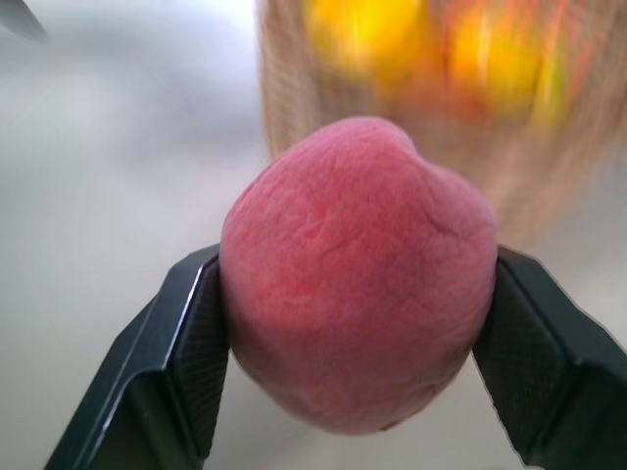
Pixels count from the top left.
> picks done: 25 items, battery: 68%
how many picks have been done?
25 items
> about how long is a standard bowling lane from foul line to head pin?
it's about 60 feet, or roughly 18 meters.
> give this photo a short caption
gripper holding a fuzzy pink fruit
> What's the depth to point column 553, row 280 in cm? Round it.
It's about 7 cm away.
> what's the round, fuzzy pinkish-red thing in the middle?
looks like a peach, maybe a toy one
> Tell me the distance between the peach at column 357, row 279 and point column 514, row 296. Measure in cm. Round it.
approx 3 cm
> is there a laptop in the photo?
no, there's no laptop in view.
